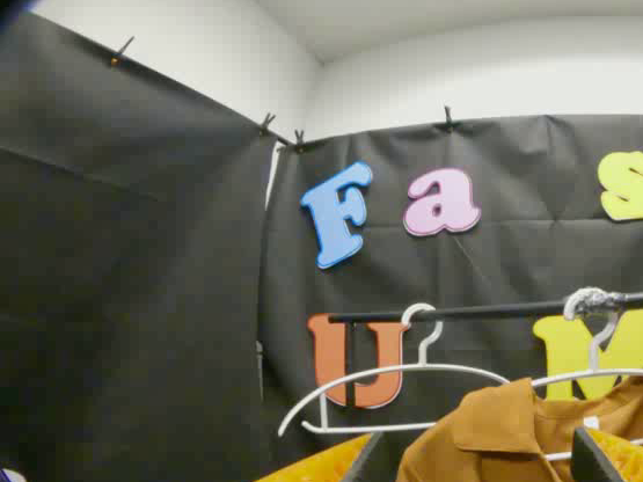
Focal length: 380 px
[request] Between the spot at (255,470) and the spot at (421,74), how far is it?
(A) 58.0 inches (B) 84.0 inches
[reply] B
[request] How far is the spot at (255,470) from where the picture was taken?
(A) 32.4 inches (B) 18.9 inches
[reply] A
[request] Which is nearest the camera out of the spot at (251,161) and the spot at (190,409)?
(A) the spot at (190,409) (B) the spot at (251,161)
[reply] A
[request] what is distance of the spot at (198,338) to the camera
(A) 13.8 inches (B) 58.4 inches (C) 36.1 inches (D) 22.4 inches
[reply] C
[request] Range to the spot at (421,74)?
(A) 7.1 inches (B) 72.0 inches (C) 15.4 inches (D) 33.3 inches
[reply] B
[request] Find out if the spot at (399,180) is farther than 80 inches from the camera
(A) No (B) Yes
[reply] A
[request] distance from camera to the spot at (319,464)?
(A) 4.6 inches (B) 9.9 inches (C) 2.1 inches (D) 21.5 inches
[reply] A
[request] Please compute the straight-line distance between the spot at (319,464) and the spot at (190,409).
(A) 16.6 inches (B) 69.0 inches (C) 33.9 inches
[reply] C
